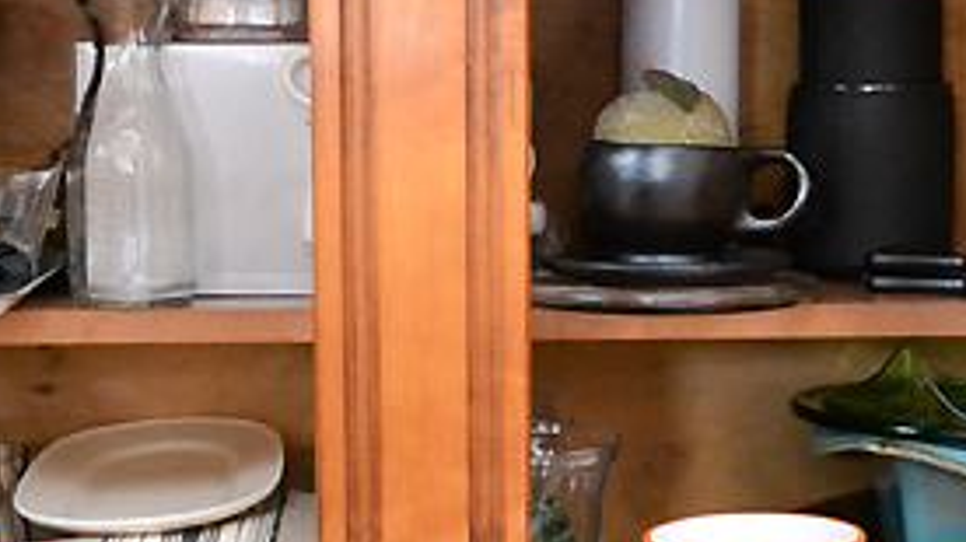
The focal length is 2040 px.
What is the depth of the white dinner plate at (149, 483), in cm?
146.6
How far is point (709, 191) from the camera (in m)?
1.29
